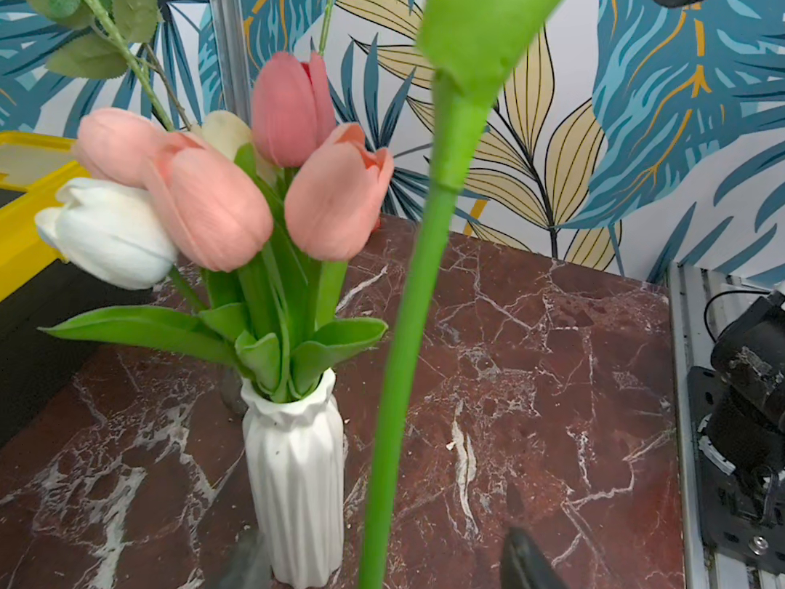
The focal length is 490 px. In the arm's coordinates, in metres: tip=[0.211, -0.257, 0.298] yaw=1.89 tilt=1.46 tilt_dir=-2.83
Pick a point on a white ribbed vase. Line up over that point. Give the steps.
White ribbed vase: at (294, 478)
Going straight down, the gripper lands at: (381, 546)
Gap right in the picture ~ -0.044 m
Gap up in the picture ~ 0.122 m
Picture right, in the arm's axes = (cos(yaw), sin(yaw)) = (cos(1.89), sin(1.89)) = (-0.314, 0.949)
Picture up, in the arm's axes = (-sin(yaw), cos(yaw)) = (-0.949, -0.314)
Move = gap right * picture right + gap up * picture up = -0.044 * (-0.314, 0.949) + 0.122 * (-0.949, -0.314) = (-0.102, -0.080) m
Goal = tip + move = (0.211, -0.257) + (-0.102, -0.080) = (0.109, -0.337) m
Length of the move = sqrt((-0.102)**2 + (-0.080)**2) = 0.130 m
Lined up before the move (within 0.02 m)? 0.130 >= 0.02, so no
